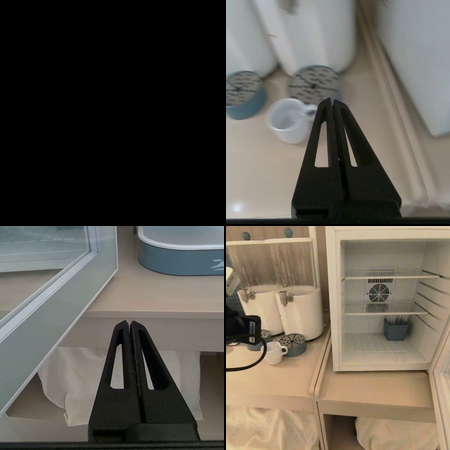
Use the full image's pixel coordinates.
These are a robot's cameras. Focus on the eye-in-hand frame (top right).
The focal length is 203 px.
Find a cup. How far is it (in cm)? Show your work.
Pixel: (288, 123)
Edge pixels: (283, 140), (295, 98)
Size in pixels = √((295 - 283)² + (140 - 98)²) = 44 px
Actual size ≈ 8.9 cm
Depth = focal length · actual size / size in pixels = 203 · 8.9 / 44 = 41.1 cm
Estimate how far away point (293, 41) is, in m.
0.430
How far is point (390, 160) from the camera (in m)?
0.373
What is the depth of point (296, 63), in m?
0.485
